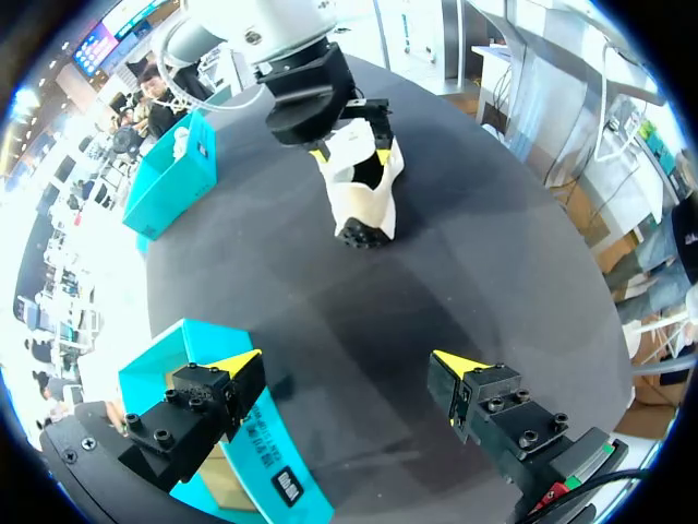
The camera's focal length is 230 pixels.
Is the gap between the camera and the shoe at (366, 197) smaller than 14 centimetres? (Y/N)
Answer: N
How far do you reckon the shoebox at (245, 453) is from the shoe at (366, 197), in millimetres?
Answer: 362 millimetres
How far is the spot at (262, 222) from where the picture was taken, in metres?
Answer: 0.433 metres
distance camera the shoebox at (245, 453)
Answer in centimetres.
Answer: 18.9 centimetres
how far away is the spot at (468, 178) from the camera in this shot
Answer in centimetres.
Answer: 36.7 centimetres
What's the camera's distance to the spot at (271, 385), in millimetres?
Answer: 323 millimetres
